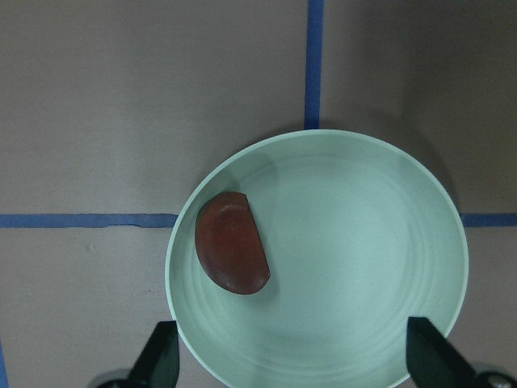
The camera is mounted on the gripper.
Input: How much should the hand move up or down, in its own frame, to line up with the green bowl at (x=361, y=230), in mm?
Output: The gripper should go 22 millimeters up.
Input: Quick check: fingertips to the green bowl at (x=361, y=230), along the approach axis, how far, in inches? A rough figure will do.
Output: I'd say 4 inches.
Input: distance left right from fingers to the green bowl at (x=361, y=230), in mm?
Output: Estimate: 57 millimeters right.
